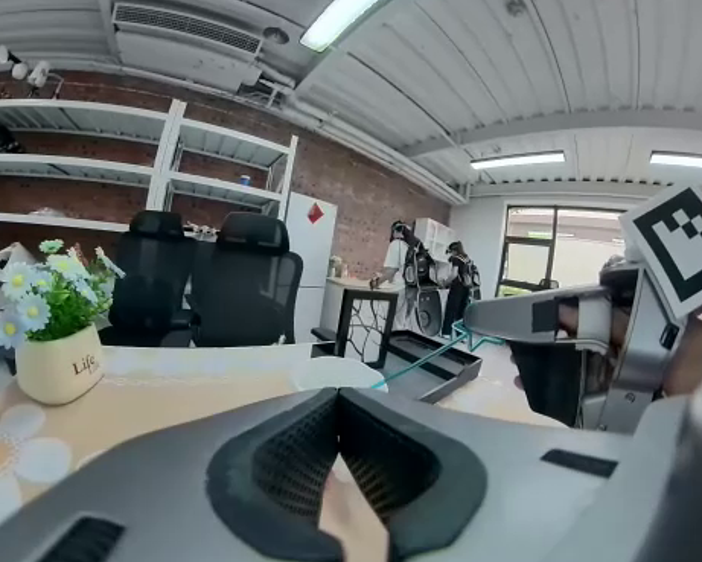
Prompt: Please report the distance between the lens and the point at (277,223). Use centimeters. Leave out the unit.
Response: 102.9

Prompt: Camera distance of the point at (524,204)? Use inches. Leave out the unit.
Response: 138.0

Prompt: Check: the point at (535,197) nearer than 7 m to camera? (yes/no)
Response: yes

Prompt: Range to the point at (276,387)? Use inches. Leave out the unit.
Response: 12.6

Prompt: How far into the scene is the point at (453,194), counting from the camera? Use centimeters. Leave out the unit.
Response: 376.9

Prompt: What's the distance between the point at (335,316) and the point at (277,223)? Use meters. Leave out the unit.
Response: 1.624

